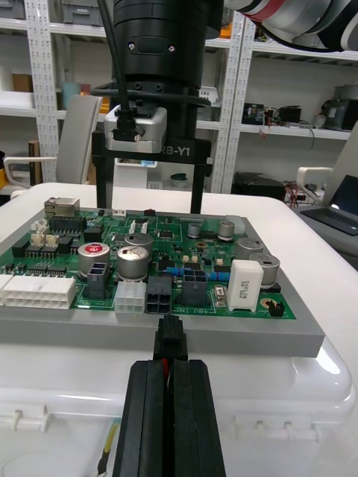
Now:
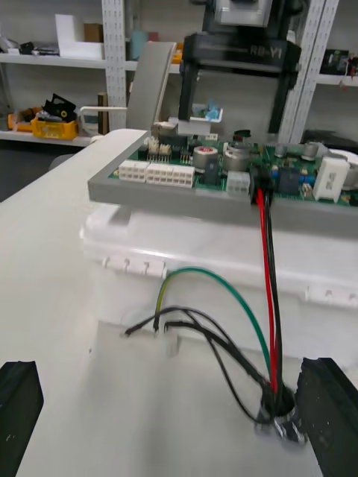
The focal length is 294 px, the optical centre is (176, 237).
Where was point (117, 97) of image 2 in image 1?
[49, 145]
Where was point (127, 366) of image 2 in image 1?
out of view
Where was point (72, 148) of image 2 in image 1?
[2, 197]
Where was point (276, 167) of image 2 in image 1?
[187, 258]
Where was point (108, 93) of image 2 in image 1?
[40, 141]
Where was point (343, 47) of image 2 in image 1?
[258, 101]
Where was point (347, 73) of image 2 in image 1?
[264, 123]
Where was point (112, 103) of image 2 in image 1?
[44, 151]
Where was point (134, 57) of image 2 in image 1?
[66, 106]
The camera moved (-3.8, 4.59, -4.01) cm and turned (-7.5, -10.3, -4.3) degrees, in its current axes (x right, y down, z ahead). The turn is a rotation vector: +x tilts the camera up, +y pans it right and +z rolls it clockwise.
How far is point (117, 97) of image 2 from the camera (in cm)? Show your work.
Match in image 1: (49, 145)
Lens distortion: small
Corrected for the turn = (49, 145) rotated by (7.5, 10.3, 4.3) degrees = (111, 100)
Parallax in x = 111 − 117 = -6 px, too small to triangulate
Depth ≈ 237.4 cm
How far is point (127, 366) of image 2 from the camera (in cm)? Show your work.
Match in image 1: out of view, so can't triangulate
Depth ≈ 23.9 cm
